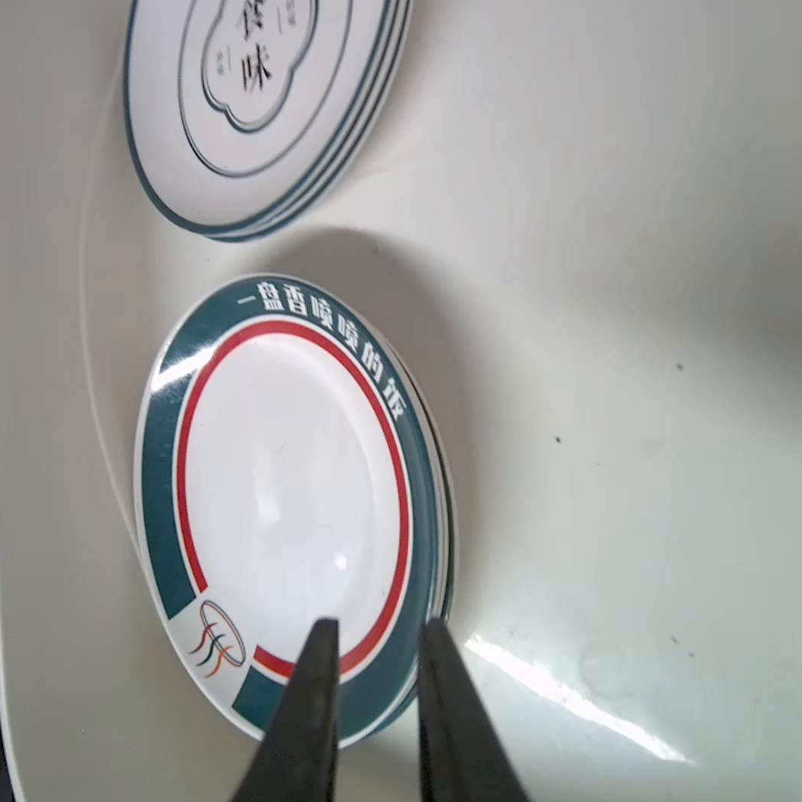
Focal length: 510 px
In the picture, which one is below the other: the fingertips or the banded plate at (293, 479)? The fingertips.
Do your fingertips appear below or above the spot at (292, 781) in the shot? Above.
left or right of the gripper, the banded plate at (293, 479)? Left.
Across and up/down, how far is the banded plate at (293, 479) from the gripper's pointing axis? Left: 34 millimeters and down: 59 millimeters.
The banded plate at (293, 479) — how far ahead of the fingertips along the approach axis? 114 millimeters.
